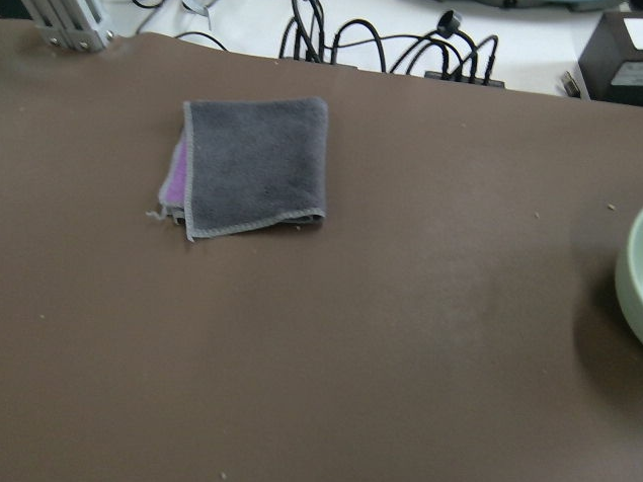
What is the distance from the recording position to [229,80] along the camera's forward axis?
43.4 centimetres

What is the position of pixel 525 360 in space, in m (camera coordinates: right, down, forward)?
(0.131, 0.077, 0.300)

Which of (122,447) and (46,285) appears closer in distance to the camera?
(122,447)

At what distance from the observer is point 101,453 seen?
11.25 inches

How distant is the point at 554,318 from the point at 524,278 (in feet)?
0.106

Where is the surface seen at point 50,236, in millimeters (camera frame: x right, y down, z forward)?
(-210, -4, 363)

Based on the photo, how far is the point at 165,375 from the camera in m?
0.307

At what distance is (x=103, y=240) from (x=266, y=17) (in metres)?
0.422

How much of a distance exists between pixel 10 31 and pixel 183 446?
0.463 m

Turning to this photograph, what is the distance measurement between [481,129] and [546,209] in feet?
0.287

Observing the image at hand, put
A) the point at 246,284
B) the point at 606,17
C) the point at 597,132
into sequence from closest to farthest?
1. the point at 246,284
2. the point at 597,132
3. the point at 606,17

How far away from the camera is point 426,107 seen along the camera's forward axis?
1.336 ft

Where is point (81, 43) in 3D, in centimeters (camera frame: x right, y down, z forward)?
(-23.2, -19.2, 45.1)

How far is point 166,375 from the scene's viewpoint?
12.10 inches

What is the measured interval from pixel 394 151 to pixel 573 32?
0.383 metres

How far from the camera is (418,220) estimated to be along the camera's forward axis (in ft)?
1.161

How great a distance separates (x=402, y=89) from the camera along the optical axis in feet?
1.372

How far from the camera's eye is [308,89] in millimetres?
423

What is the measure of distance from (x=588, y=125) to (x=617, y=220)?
0.092 meters

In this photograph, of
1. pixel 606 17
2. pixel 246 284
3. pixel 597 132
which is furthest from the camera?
pixel 606 17

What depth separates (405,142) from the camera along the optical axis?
15.35 inches

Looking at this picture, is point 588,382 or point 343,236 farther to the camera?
point 343,236
